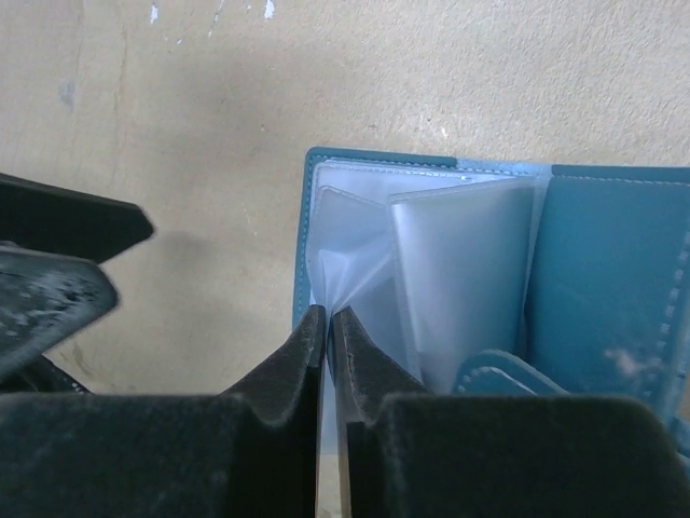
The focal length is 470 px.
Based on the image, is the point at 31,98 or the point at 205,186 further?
the point at 31,98

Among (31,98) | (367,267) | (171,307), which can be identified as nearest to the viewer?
(367,267)

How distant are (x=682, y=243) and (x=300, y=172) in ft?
0.44

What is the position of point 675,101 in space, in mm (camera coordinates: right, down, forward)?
(88, -42, 125)

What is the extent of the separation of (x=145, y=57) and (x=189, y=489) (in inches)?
9.64

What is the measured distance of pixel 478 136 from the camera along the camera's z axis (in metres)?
0.15

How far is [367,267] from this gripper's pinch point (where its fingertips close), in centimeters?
1.9

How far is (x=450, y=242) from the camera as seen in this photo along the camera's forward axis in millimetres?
131

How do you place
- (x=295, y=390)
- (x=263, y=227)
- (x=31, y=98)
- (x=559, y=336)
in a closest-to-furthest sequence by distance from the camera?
1. (x=295, y=390)
2. (x=559, y=336)
3. (x=263, y=227)
4. (x=31, y=98)

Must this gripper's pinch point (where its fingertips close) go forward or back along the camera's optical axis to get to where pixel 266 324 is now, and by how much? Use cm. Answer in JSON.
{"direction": "forward", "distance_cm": 6.0}

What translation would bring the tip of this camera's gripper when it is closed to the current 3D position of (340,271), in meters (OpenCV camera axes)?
(0.003, -0.014, 0.005)

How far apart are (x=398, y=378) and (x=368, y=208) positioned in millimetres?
79

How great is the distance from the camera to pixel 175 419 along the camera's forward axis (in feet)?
0.11

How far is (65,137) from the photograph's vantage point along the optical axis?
27.2cm

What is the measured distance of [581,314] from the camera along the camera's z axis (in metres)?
0.11

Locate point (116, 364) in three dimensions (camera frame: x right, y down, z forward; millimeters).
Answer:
(-137, 63, 276)

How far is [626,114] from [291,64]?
0.12 metres

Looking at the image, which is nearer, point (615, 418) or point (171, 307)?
point (615, 418)

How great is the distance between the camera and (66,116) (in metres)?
0.27

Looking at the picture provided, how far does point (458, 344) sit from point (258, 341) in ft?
0.36

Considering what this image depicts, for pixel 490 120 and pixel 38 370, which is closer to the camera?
pixel 490 120

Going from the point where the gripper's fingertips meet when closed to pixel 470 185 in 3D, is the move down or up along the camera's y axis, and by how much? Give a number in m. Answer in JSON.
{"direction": "up", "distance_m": 0.039}

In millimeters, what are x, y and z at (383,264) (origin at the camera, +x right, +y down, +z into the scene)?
(12, 2, 147)

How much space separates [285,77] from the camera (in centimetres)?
18.8

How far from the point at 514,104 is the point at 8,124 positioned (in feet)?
1.05

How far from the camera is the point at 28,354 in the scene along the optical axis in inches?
4.15

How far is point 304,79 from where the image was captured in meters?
0.18
